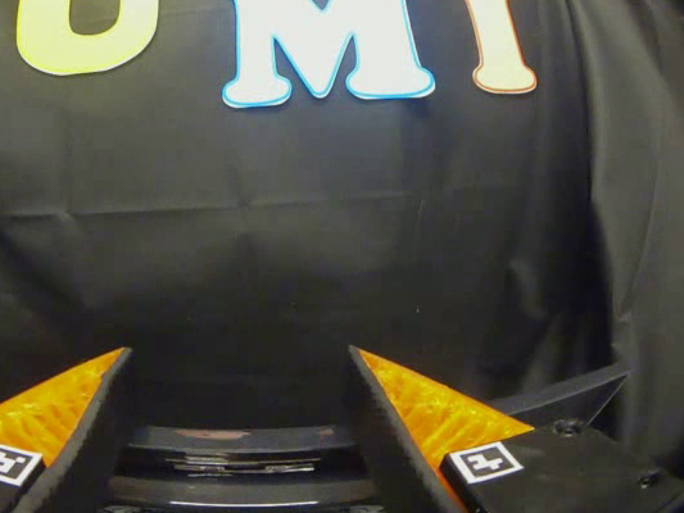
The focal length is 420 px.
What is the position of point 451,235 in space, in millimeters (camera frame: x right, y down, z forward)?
(210, -41, 788)

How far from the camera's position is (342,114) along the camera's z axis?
2.189 feet

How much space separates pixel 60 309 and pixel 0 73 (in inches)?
21.30

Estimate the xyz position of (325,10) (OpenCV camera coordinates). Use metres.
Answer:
(-0.007, -0.477, 0.607)

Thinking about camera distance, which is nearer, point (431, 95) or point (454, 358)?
point (431, 95)

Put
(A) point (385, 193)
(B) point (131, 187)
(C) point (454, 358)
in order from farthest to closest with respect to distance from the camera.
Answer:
(C) point (454, 358) > (A) point (385, 193) > (B) point (131, 187)

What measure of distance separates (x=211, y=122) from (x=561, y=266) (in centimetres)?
79.7

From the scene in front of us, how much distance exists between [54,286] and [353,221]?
22.57 inches

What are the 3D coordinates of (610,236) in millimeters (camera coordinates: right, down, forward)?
(514, -18, 677)

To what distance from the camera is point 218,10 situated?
0.58 meters

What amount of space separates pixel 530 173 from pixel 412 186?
291mm

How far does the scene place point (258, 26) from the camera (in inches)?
23.41

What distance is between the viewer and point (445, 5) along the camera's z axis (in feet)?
2.17

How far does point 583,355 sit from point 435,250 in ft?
1.52

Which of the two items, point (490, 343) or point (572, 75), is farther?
point (490, 343)

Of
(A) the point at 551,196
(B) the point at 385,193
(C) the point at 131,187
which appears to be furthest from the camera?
(A) the point at 551,196

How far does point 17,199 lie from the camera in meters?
0.59

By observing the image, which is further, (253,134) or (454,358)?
(454,358)

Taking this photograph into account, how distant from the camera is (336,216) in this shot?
71.4 centimetres

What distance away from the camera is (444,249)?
0.79 metres

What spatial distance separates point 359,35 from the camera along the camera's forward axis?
0.63 m

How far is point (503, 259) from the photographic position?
2.802 feet

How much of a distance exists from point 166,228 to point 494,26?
2.575 ft
